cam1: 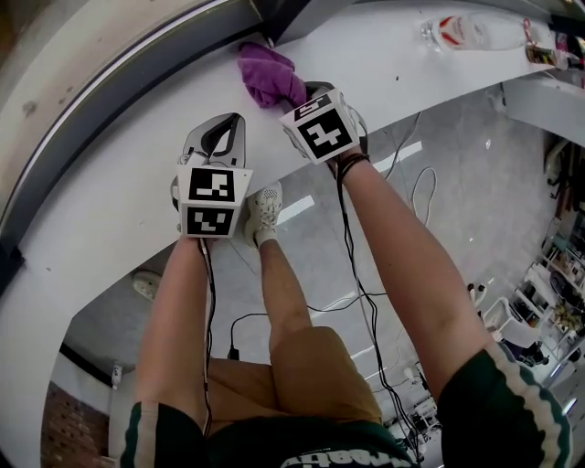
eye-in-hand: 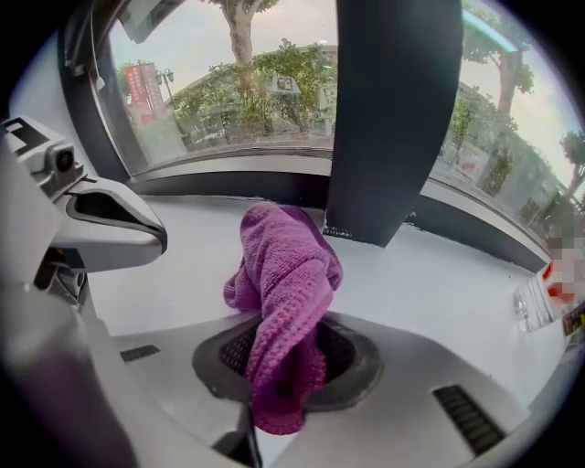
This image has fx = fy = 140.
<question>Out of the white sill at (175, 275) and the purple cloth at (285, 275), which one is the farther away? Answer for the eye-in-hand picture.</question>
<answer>the white sill</answer>
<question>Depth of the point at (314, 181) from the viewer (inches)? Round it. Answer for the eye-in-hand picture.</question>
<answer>6 inches</answer>
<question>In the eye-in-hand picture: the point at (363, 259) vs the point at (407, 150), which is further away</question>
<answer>the point at (363, 259)</answer>
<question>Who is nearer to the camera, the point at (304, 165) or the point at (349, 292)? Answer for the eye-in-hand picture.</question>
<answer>the point at (349, 292)</answer>
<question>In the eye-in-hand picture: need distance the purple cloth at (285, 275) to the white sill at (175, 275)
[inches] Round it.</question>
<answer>6 inches</answer>
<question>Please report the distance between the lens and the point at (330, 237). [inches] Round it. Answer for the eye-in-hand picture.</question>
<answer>6 inches</answer>
